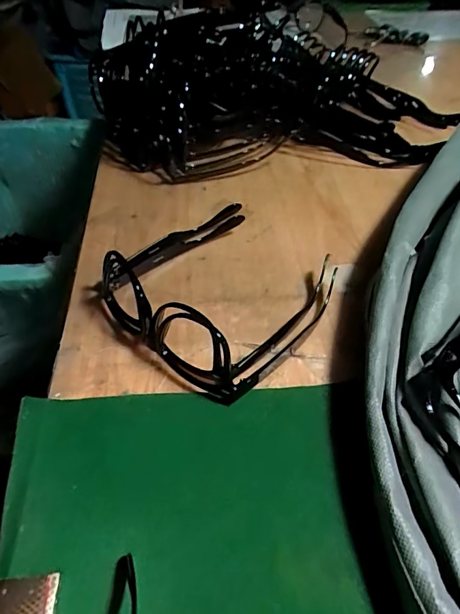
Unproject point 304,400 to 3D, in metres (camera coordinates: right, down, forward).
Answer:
(0.051, 0.064, 0.307)

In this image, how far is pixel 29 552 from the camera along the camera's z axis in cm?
23.7

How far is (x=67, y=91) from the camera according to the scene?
1827 millimetres

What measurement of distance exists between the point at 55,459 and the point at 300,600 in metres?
0.157

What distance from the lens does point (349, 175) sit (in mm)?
515

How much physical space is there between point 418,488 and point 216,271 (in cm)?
23.3

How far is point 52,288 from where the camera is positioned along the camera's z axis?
583 mm

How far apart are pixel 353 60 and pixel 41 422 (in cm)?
56.9

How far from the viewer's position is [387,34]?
0.900 m

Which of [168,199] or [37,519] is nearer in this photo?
[37,519]

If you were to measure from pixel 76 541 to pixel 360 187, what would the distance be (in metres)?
0.425

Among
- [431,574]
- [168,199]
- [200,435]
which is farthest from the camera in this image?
[168,199]

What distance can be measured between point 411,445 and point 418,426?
0.015m

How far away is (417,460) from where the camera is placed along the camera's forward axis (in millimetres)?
252

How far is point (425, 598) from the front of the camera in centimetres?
20.1

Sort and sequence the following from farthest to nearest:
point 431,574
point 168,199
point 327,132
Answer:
point 327,132
point 168,199
point 431,574

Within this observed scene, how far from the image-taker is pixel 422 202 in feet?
1.285

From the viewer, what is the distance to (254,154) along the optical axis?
1.742 feet

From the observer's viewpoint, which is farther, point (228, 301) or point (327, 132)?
point (327, 132)

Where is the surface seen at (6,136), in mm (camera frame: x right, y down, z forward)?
(-429, -327, 857)

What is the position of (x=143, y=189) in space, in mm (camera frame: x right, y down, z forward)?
(-95, -128, 489)

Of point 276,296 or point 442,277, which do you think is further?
point 276,296

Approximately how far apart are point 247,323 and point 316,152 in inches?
11.78
